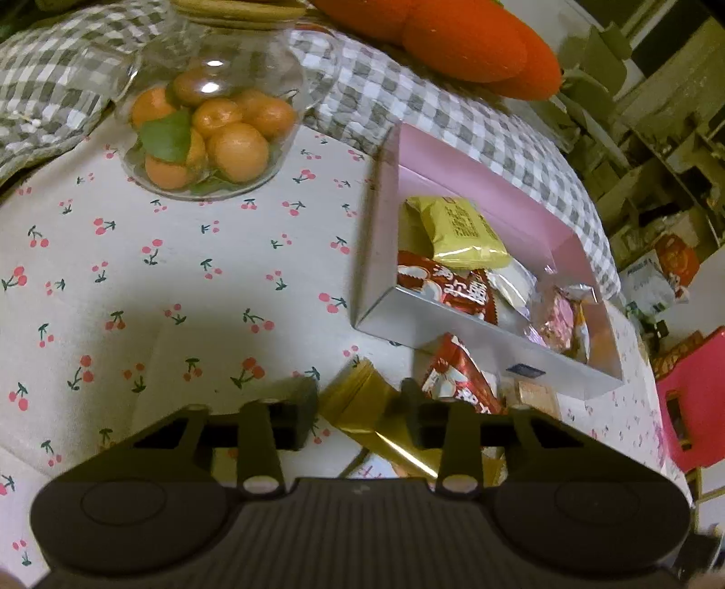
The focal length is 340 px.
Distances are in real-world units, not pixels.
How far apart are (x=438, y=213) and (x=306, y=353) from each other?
135mm

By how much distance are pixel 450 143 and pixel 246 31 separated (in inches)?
8.87

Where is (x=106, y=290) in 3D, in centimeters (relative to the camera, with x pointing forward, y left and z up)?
(14.0, 13.2, 0.9)

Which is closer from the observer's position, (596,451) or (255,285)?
(596,451)

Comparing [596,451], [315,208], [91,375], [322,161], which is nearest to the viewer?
[596,451]

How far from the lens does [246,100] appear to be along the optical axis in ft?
0.598

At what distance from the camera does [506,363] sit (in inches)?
8.05

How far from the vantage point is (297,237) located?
0.692 ft

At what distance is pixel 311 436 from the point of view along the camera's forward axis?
15.4cm

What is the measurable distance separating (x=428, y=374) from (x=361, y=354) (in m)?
0.039

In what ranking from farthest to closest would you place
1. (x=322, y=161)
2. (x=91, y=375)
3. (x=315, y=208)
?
(x=322, y=161) → (x=315, y=208) → (x=91, y=375)

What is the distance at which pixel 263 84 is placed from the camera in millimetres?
179

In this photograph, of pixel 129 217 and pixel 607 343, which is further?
pixel 607 343

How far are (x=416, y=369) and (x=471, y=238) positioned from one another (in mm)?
94

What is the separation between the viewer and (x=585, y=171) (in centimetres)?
185.5

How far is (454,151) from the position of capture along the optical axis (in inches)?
11.19

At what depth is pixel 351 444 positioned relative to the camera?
0.160 meters

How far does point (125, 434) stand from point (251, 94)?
0.208m

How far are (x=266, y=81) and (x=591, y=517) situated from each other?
253 mm

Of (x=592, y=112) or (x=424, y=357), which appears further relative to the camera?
(x=592, y=112)

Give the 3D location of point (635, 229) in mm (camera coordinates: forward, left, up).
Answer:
(1415, -1595, 450)

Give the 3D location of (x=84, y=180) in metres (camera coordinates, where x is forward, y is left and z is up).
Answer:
(0.157, 0.184, 0.085)

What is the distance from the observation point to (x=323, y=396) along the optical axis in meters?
0.167
